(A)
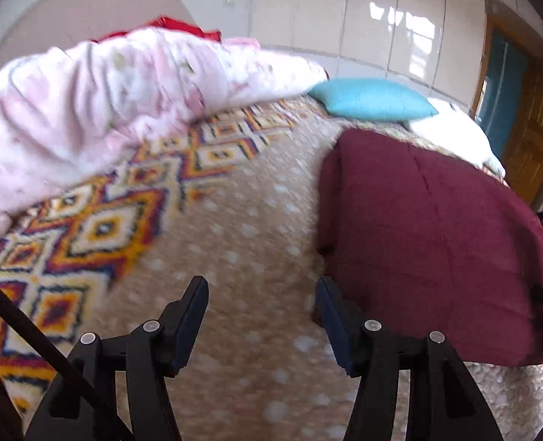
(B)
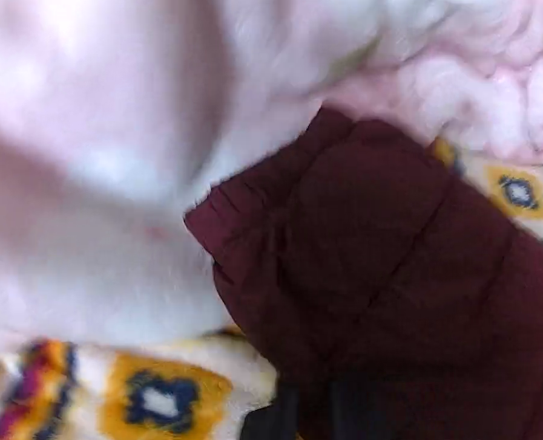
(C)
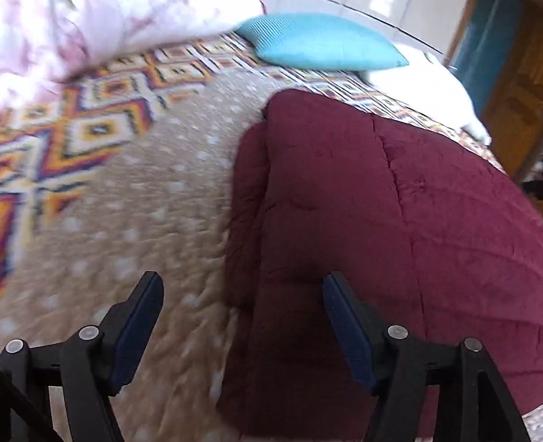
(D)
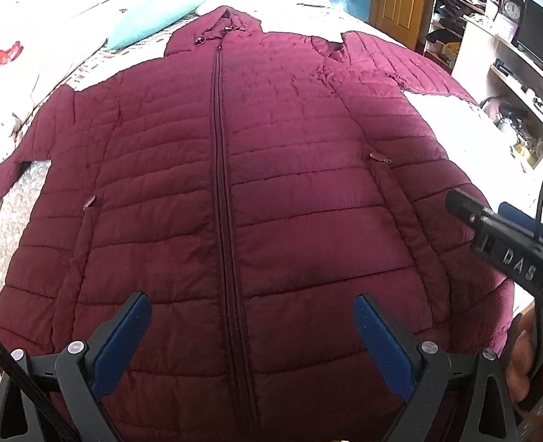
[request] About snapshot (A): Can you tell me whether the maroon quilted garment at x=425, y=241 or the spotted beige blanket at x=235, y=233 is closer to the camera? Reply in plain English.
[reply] When the maroon quilted garment at x=425, y=241 and the spotted beige blanket at x=235, y=233 are compared by distance to the camera, the closer is the maroon quilted garment.
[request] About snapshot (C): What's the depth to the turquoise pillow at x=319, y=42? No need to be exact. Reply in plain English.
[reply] The estimated depth of the turquoise pillow at x=319, y=42 from the camera is 58 centimetres.
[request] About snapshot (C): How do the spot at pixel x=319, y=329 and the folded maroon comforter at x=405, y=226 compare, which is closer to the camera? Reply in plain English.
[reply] Looking at the spot at pixel x=319, y=329 and the folded maroon comforter at x=405, y=226, what sits nearer the lens is the spot at pixel x=319, y=329.
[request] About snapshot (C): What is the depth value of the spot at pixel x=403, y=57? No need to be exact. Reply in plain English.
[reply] The spot at pixel x=403, y=57 sits 62 centimetres from the camera.
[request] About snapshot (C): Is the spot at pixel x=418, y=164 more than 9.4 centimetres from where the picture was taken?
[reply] yep
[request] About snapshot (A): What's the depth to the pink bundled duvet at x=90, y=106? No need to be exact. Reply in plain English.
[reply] The range from the camera to the pink bundled duvet at x=90, y=106 is 27 centimetres.
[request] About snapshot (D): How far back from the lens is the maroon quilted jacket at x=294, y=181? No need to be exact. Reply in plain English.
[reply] Relative to the camera, the maroon quilted jacket at x=294, y=181 sits at a depth of 19 centimetres.
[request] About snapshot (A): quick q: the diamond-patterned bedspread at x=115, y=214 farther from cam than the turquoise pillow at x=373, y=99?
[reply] nope
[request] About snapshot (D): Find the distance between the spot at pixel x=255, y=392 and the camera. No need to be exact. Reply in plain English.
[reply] The spot at pixel x=255, y=392 has a depth from the camera of 12 centimetres.
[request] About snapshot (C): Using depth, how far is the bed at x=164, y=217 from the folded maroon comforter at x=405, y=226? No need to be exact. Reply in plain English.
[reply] The actual distance between the bed at x=164, y=217 and the folded maroon comforter at x=405, y=226 is close to 18 centimetres.
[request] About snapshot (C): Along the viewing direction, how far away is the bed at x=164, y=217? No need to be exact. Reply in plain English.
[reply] From the lens, the bed at x=164, y=217 is about 21 centimetres away.
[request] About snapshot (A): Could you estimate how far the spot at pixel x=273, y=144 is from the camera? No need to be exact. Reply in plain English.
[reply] The spot at pixel x=273, y=144 sits 42 centimetres from the camera.
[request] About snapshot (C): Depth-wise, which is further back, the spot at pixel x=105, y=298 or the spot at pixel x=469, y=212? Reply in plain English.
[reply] Given the spot at pixel x=105, y=298 and the spot at pixel x=469, y=212, the farther one from the lens is the spot at pixel x=469, y=212.
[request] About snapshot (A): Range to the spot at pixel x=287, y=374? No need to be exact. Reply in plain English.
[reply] From where the picture was taken, the spot at pixel x=287, y=374 is about 14 centimetres away.
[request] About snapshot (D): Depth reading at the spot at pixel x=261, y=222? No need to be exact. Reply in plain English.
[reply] Relative to the camera, the spot at pixel x=261, y=222 sits at a depth of 18 centimetres.
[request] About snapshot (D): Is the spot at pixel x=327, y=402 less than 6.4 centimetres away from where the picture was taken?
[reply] nope
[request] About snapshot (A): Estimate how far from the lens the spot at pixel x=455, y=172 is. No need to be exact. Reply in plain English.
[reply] From where the picture was taken, the spot at pixel x=455, y=172 is about 24 centimetres away.
